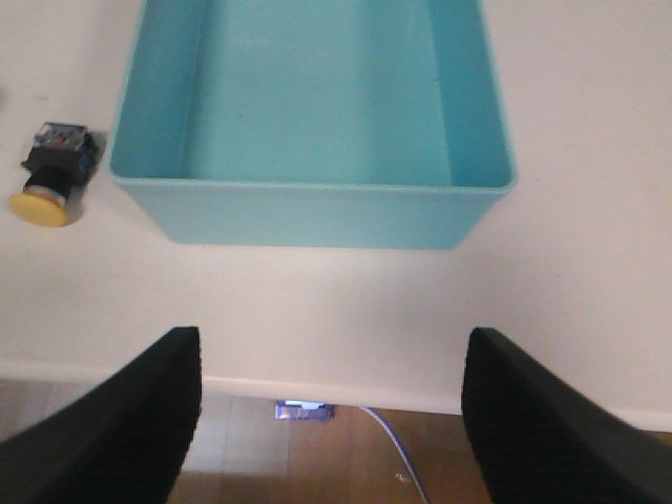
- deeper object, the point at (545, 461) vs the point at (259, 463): the point at (259, 463)
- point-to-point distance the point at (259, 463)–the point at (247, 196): 91cm
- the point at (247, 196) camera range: 31cm
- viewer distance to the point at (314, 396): 35cm
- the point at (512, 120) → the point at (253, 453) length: 89cm
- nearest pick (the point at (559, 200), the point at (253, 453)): the point at (559, 200)
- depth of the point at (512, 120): 45cm
